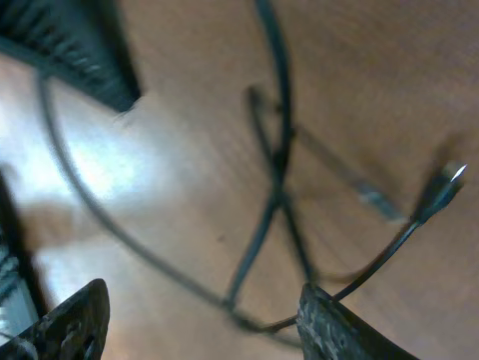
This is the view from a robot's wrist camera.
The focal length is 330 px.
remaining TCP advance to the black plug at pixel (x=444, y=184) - 15.4 centimeters
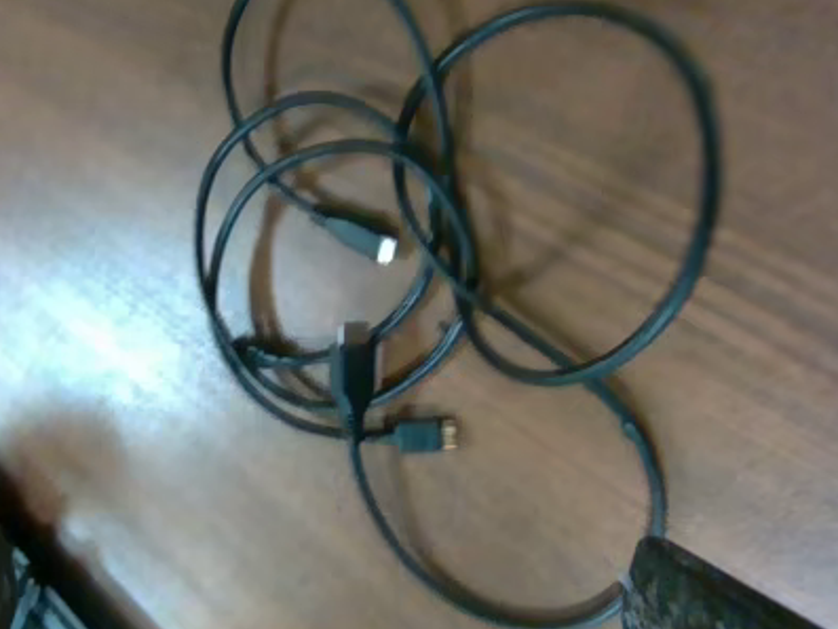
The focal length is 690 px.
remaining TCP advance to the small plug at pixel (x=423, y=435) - 17.9 centimeters
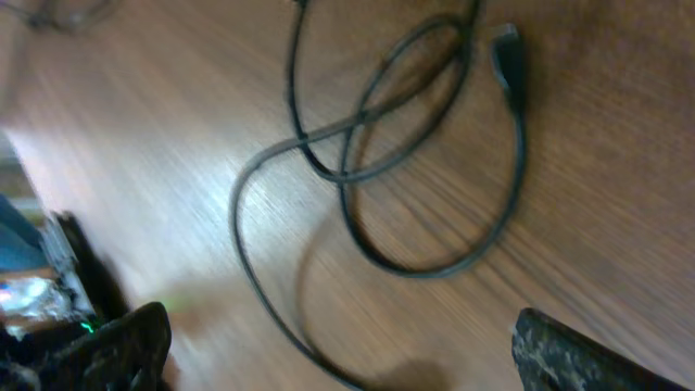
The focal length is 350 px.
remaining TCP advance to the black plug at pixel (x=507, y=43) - 13.2 centimeters
